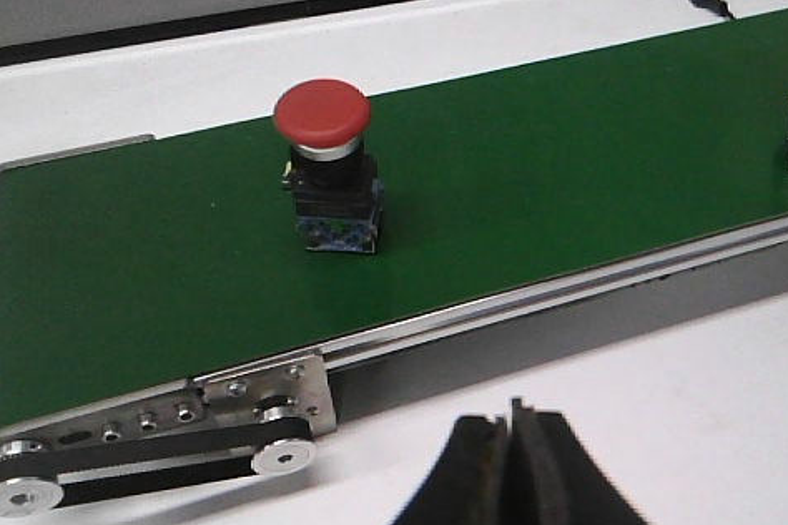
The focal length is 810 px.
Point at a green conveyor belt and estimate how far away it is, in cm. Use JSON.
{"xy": [150, 263], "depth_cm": 37.0}
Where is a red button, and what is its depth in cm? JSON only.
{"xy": [321, 113], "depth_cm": 32.1}
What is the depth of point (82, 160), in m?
0.41
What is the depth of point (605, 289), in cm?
38.8
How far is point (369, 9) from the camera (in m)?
0.61
